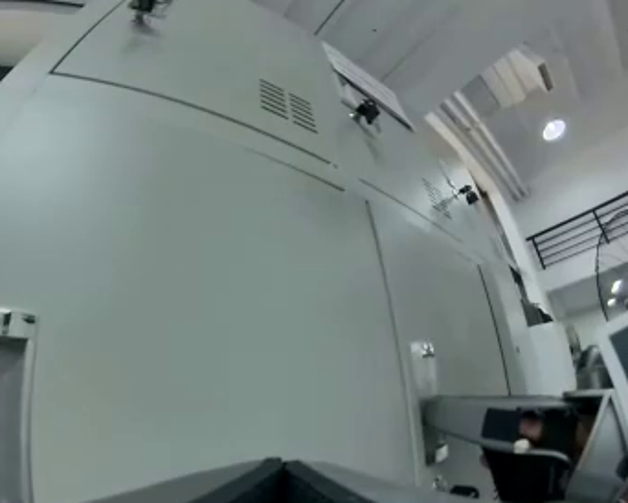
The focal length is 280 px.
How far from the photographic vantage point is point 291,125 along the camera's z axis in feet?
0.897

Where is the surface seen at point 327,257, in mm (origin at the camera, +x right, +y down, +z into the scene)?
(10, 5, 209)

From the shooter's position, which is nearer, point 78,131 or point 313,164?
point 78,131

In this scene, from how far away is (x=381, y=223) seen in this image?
28.8 cm

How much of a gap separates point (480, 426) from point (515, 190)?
685.6 cm

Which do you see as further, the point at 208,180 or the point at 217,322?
the point at 208,180

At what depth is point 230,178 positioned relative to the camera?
0.187 metres

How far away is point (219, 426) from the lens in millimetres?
105

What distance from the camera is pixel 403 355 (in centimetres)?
21.4

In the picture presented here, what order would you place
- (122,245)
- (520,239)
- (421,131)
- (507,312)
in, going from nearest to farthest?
(122,245), (507,312), (421,131), (520,239)

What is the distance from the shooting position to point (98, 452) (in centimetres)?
7.0

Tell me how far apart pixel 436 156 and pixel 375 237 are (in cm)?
44.8

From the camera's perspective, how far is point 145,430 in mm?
86

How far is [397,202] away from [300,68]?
0.754 feet

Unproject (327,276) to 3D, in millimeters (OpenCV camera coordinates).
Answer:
(10, 18, 200)

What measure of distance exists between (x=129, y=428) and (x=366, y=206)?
265 mm

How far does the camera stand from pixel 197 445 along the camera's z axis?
3.74 inches

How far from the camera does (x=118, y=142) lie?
0.482 feet

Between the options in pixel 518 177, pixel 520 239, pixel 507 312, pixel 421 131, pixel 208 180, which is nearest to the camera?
pixel 208 180

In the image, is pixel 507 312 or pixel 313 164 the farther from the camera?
pixel 507 312

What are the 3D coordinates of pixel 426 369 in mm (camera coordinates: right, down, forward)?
(104, 102, 226)

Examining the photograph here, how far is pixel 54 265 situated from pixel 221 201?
4.01 inches

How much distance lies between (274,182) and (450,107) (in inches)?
196.99
